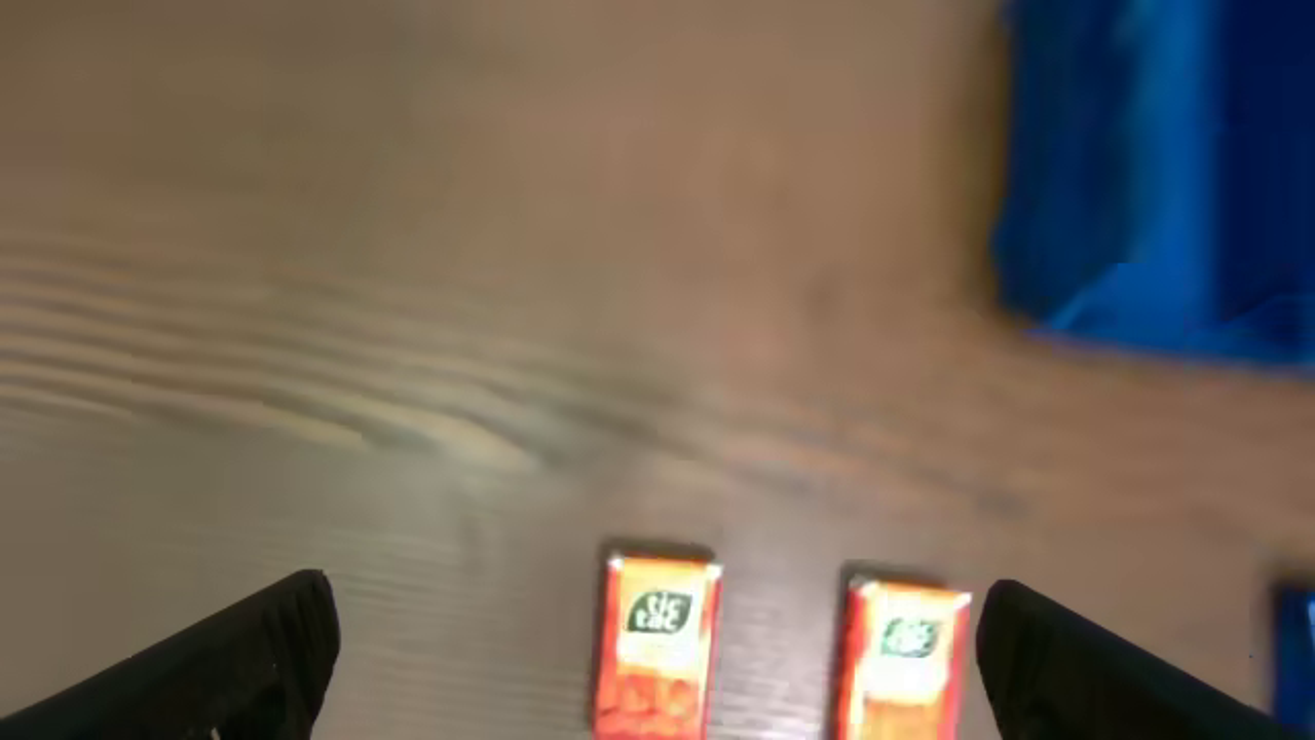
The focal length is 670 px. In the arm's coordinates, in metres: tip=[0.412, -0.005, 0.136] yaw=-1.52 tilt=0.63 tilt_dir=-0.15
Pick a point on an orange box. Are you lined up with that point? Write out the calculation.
Orange box: pixel (660, 593)
Going straight down, the gripper lands at: (609, 530)
Error right in the image ≈ 0.018 m
Error up in the image ≈ -0.020 m
Image right, in the arm's axes = (cos(yaw), sin(yaw)) = (cos(-1.52), sin(-1.52)) = (0.051, -0.999)
Image up, in the arm's axes = (-sin(yaw), cos(yaw)) = (0.999, 0.051)
Move = error right × image right + error up × image up = 0.018 × (0.051, -0.999) + (-0.020) × (0.999, 0.051) = (-0.019, -0.019) m
New position = tip + move = (0.412, -0.005) + (-0.019, -0.019) = (0.393, -0.024) m
Distance to move = √((-0.019)² + (-0.019)²) = 0.027 m
Lined up (within 0.02 m)? 0.027 ≥ 0.02, so no
